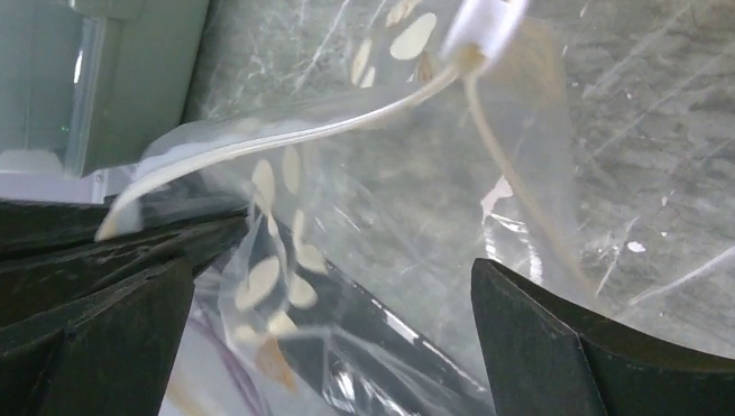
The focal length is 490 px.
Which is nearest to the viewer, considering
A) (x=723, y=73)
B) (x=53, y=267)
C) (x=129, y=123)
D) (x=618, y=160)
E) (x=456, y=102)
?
(x=53, y=267)

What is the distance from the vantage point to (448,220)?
1.116 feet

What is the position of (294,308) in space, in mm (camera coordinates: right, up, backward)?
(-68, -93, -447)

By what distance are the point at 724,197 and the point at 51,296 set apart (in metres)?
0.28

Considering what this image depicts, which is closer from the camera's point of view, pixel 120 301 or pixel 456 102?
pixel 120 301

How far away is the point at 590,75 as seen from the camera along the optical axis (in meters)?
0.27

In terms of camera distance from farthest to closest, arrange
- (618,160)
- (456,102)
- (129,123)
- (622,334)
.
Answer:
(129,123)
(456,102)
(618,160)
(622,334)

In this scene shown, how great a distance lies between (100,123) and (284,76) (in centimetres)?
18.0

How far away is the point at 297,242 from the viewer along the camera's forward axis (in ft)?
1.42

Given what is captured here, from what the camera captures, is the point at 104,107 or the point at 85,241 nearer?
the point at 85,241

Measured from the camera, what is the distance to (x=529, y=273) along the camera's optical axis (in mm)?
310

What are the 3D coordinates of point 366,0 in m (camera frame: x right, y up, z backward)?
(-0.001, 0.154, -0.359)

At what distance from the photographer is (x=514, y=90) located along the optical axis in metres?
0.30

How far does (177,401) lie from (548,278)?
506 mm

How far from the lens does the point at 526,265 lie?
310 mm

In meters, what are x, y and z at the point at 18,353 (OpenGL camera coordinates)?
(-0.054, -0.023, -0.073)

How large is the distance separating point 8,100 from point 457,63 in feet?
1.21

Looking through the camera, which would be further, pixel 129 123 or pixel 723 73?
pixel 129 123

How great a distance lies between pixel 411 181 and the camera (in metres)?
0.35

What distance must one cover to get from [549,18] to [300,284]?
0.29 meters

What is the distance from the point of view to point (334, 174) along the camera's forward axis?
399 millimetres

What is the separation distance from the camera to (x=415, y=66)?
13.44 inches

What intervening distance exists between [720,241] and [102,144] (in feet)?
1.59
